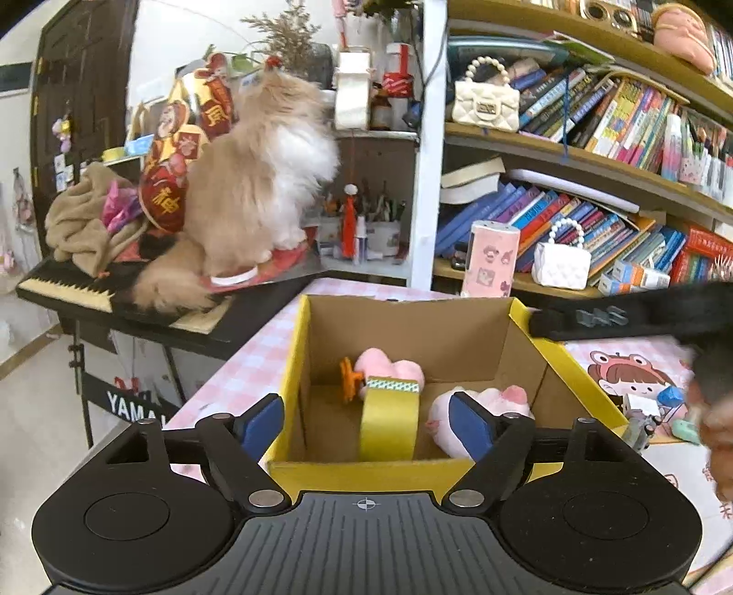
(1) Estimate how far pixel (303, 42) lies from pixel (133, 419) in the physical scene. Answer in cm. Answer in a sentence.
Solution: The 3D distance between pixel (133, 419) and pixel (303, 42) comes to 112.2 centimetres.
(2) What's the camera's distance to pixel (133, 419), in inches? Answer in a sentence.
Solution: Pixel (133, 419) lies at roughly 32.5 inches from the camera.
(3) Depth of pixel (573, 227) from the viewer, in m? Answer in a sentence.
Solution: Along the camera's viewing axis, pixel (573, 227) is 0.600 metres out.
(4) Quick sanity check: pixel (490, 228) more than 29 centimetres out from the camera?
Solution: yes
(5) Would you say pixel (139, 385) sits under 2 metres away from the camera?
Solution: yes
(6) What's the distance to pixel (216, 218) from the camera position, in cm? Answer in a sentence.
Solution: From the lens, pixel (216, 218) is about 53.4 centimetres away.
